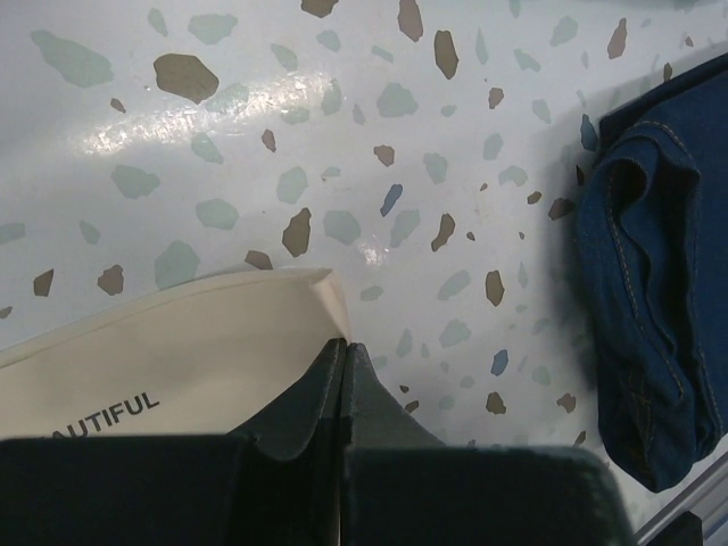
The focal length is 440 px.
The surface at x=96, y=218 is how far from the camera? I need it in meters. Looks like 0.154 meters.
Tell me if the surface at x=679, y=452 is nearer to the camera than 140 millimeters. No.
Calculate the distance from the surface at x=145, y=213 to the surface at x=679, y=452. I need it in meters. Around 0.311 meters, point to point.
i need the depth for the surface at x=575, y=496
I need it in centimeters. It's roughly 3.1 centimeters from the lens.
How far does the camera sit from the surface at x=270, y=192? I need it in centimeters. Approximately 17.9 centimeters.
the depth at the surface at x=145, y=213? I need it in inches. The surface at x=145, y=213 sits about 6.3 inches away.
